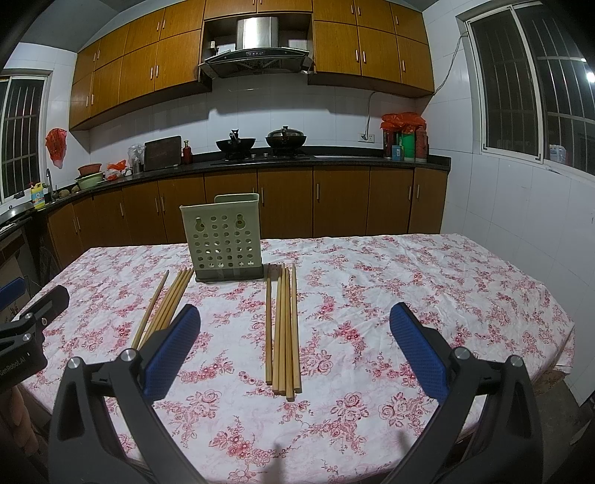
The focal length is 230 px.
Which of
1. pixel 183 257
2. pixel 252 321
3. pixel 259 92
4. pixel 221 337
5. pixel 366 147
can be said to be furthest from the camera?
pixel 366 147

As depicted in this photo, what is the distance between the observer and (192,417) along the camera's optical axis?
16.2cm

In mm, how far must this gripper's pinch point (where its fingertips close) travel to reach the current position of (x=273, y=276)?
297

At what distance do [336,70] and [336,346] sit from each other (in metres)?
1.899

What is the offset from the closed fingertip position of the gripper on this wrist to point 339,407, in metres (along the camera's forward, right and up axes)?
(0.055, 0.043, -0.129)

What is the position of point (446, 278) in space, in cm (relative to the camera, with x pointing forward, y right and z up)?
(38.6, 30.5, -7.2)

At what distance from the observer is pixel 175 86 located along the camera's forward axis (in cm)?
135.0

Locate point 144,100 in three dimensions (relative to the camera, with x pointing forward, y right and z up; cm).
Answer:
(144.2, -139.3, 130.4)

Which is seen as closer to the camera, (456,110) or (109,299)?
(109,299)

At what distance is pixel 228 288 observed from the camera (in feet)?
1.255

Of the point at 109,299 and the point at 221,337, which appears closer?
the point at 221,337

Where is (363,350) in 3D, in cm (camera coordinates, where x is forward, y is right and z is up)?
(25.2, 8.3, -13.2)

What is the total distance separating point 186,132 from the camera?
5.973ft

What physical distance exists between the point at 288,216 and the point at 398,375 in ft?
4.840

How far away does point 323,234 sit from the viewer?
5.620ft

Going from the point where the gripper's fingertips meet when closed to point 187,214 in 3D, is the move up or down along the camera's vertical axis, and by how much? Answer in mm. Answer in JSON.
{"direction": "up", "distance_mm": 84}

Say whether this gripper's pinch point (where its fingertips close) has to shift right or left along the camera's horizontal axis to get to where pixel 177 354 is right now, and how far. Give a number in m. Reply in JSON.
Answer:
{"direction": "left", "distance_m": 0.054}

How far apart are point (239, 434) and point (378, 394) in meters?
0.147

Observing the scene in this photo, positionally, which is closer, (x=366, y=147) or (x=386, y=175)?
(x=386, y=175)

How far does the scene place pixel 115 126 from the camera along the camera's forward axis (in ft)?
5.474

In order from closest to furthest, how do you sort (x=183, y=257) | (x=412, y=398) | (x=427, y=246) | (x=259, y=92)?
(x=412, y=398) < (x=183, y=257) < (x=427, y=246) < (x=259, y=92)

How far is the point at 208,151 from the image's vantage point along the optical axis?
1.914 m

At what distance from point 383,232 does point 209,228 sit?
162.6 centimetres

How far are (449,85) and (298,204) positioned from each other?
5.606 ft

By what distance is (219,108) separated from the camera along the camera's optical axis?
177.6 centimetres

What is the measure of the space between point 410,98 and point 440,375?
2.617 meters

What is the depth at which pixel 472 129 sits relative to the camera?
118.2 centimetres
